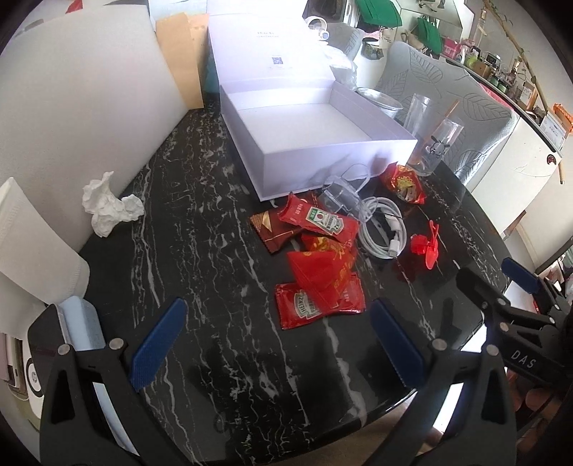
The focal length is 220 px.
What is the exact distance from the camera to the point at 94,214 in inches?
6.64

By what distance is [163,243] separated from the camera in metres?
0.191

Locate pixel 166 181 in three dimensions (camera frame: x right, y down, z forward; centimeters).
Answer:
(-13.6, -6.0, 23.8)

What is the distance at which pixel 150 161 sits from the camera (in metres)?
0.259

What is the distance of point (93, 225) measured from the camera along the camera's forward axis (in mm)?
170

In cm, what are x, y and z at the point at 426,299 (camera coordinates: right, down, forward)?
(14.7, 6.8, 17.5)

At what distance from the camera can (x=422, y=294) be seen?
7.01 inches

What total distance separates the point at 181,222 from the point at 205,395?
161 millimetres

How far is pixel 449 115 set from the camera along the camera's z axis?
0.228m

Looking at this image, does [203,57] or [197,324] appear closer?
[197,324]

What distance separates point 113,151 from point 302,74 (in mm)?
337

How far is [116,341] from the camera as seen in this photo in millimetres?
60

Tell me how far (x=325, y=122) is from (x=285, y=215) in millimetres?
235

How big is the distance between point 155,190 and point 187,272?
0.391 ft

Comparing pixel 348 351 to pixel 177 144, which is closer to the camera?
pixel 348 351

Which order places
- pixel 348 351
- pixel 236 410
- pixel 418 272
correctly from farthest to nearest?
pixel 418 272 → pixel 348 351 → pixel 236 410

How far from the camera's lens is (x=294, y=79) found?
0.328 m

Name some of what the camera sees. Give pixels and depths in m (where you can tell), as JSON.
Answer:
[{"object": "coiled white cable", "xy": [385, 229]}, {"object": "Heinz ketchup packet", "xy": [308, 308], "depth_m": 0.158}, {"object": "crumpled tissue", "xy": [107, 206], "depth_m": 0.176}, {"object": "open white box", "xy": [322, 143]}, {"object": "red fan propeller", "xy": [428, 246], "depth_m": 0.180}, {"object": "dark red sachet", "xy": [272, 231], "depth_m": 0.198}]
